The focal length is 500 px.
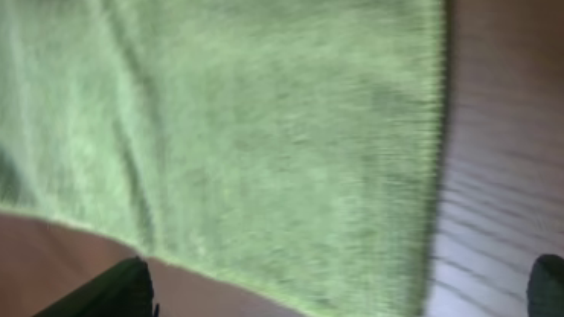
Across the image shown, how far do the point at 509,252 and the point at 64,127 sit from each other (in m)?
0.240

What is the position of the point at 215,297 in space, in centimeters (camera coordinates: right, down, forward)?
(-3.0, 6.5, 24.3)

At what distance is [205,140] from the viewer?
22.2cm

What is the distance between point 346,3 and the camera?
0.164 meters

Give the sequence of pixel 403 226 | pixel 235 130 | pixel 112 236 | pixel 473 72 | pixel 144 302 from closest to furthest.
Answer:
pixel 144 302
pixel 473 72
pixel 403 226
pixel 235 130
pixel 112 236

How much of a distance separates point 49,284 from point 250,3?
9.73 inches

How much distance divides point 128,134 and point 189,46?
0.065 metres

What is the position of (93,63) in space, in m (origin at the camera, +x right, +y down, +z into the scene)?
(-0.094, -0.049, 0.257)

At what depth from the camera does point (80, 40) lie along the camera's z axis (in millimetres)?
261

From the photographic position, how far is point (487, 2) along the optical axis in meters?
0.138

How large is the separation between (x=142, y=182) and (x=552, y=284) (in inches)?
8.18

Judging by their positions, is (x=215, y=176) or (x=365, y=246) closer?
(x=365, y=246)

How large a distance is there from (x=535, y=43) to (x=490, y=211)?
5.4cm

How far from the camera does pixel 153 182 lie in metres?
0.251

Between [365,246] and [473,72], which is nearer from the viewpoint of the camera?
[473,72]

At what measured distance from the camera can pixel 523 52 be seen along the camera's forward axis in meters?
0.135

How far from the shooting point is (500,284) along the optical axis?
0.157 meters

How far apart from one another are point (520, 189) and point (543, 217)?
1.0 centimetres

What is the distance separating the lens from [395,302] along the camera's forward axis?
0.600 ft

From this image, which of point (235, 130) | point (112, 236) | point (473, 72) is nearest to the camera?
point (473, 72)

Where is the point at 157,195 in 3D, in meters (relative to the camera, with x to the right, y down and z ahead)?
(-0.059, 0.017, 0.250)

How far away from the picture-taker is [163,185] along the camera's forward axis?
0.807 ft

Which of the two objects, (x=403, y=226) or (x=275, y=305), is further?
(x=275, y=305)
